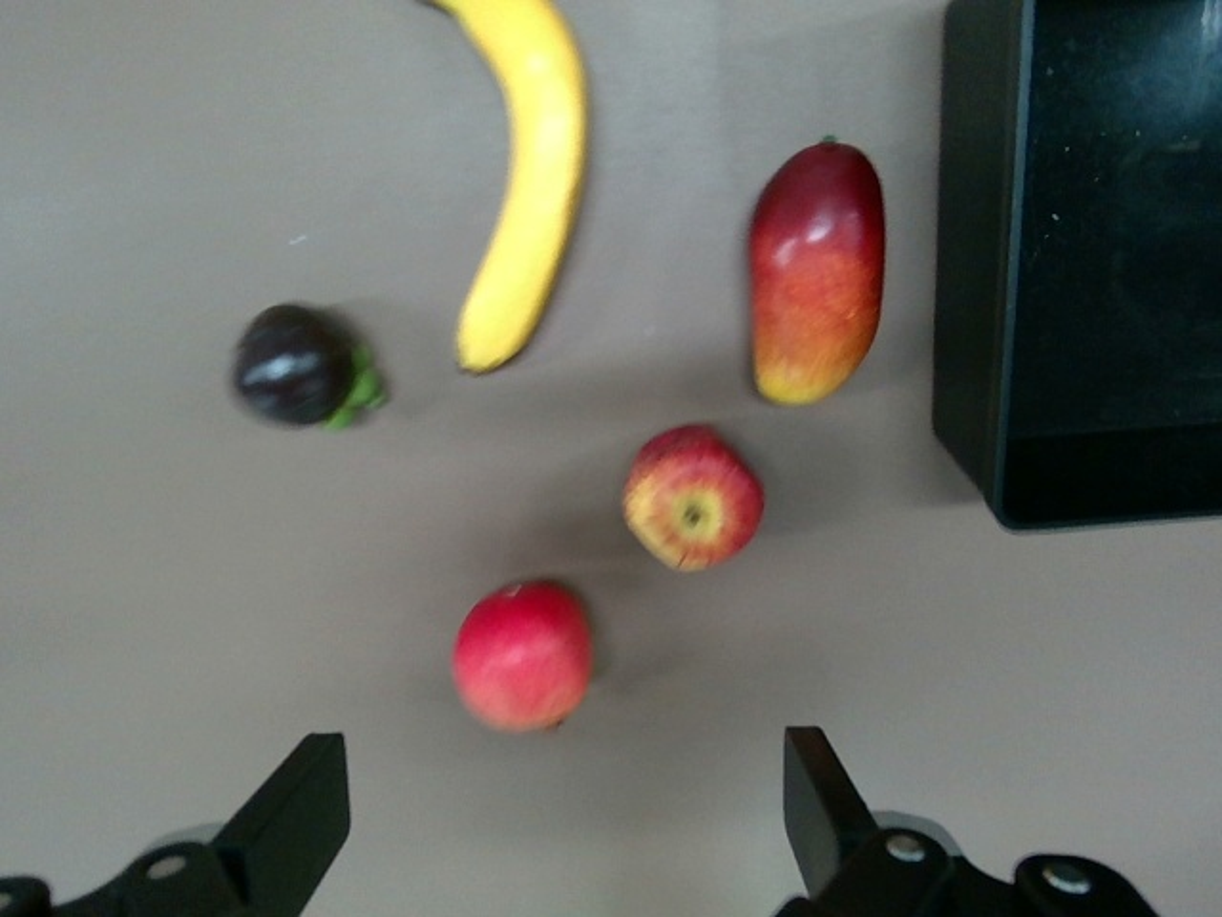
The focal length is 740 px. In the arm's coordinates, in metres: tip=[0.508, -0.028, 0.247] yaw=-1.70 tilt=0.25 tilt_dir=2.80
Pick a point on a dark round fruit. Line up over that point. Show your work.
Dark round fruit: pixel (294, 371)
Spot straight below the gripper: (622, 428)
Error right in the picture: about -0.155 m
Error up in the picture: about 0.043 m
Picture right, in the arm's axes = (cos(yaw), sin(yaw)) = (cos(-1.70), sin(-1.70)) = (-0.129, -0.992)
Picture up, in the arm's axes = (-sin(yaw), cos(yaw)) = (0.992, -0.129)
Move = error right * picture right + error up * picture up = -0.155 * (-0.129, -0.992) + 0.043 * (0.992, -0.129) = (0.063, 0.148) m
Goal = tip + move = (0.508, -0.028) + (0.063, 0.148) = (0.571, 0.120) m
Length of the move = sqrt(0.063^2 + 0.148^2) = 0.161 m
Lined up before moving (within 0.02 m)? 0.161 >= 0.02, so no
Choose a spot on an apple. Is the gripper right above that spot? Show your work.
Apple: pixel (694, 497)
Spot straight below the gripper: (622, 428)
Error right in the picture: about 0.037 m
Error up in the picture: about -0.018 m
Picture right, in the arm's axes = (cos(yaw), sin(yaw)) = (cos(-1.70), sin(-1.70)) = (-0.129, -0.992)
Picture up, in the arm's axes = (-sin(yaw), cos(yaw)) = (0.992, -0.129)
Move = error right * picture right + error up * picture up = 0.037 * (-0.129, -0.992) + (-0.018) * (0.992, -0.129) = (-0.023, -0.034) m
Goal = tip + move = (0.508, -0.028) + (-0.023, -0.034) = (0.485, -0.062) m
Length of the move = sqrt((-0.023)^2 + (-0.034)^2) = 0.041 m
Lined up (within 0.02 m)? 0.041 >= 0.02, so no
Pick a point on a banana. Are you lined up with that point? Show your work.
Banana: pixel (524, 39)
Spot straight below the gripper: (622, 428)
Error right in the picture: about -0.039 m
Error up in the picture: about 0.186 m
Picture right, in the arm's axes = (cos(yaw), sin(yaw)) = (cos(-1.70), sin(-1.70)) = (-0.129, -0.992)
Picture up, in the arm's axes = (-sin(yaw), cos(yaw)) = (0.992, -0.129)
Move = error right * picture right + error up * picture up = -0.039 * (-0.129, -0.992) + 0.186 * (0.992, -0.129) = (0.190, 0.015) m
Goal = tip + move = (0.508, -0.028) + (0.190, 0.015) = (0.698, -0.013) m
Length of the move = sqrt(0.190^2 + 0.015^2) = 0.191 m
Lined up (within 0.02 m)? 0.191 >= 0.02, so no
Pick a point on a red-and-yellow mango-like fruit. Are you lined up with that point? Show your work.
Red-and-yellow mango-like fruit: pixel (816, 247)
Spot straight below the gripper: (622, 428)
Error right in the picture: about 0.089 m
Error up in the picture: about 0.096 m
Picture right, in the arm's axes = (cos(yaw), sin(yaw)) = (cos(-1.70), sin(-1.70)) = (-0.129, -0.992)
Picture up, in the arm's axes = (-sin(yaw), cos(yaw)) = (0.992, -0.129)
Move = error right * picture right + error up * picture up = 0.089 * (-0.129, -0.992) + 0.096 * (0.992, -0.129) = (0.084, -0.101) m
Goal = tip + move = (0.508, -0.028) + (0.084, -0.101) = (0.592, -0.129) m
Length of the move = sqrt(0.084^2 + (-0.101)^2) = 0.131 m
Lined up (within 0.02 m)? 0.131 >= 0.02, so no
